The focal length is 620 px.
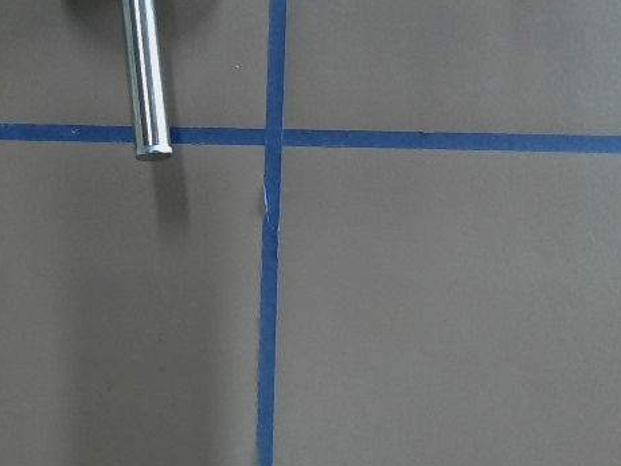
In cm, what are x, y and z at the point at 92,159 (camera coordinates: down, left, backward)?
(-4.4, 13.0, -36.4)

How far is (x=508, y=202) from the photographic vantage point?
0.367 metres

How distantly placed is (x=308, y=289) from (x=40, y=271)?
159 millimetres

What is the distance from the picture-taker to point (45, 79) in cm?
36.3

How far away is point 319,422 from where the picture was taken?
36.8cm

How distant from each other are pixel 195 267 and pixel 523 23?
24.0cm

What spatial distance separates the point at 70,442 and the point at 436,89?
30.1 centimetres

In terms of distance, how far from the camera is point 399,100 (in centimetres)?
36.5

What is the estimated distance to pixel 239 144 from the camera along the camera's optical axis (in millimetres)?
365

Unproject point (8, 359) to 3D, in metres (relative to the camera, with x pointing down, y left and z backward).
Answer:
(0.075, 0.180, -0.365)

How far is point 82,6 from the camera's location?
0.362 m

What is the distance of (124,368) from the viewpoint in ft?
1.202

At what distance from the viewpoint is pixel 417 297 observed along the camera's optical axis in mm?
368

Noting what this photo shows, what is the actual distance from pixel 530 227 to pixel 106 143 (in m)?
0.254

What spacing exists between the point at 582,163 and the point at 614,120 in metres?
0.031

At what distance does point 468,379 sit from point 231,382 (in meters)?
0.139

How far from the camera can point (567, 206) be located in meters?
0.368

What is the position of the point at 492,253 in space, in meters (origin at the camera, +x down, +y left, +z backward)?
(0.012, -0.106, -0.368)
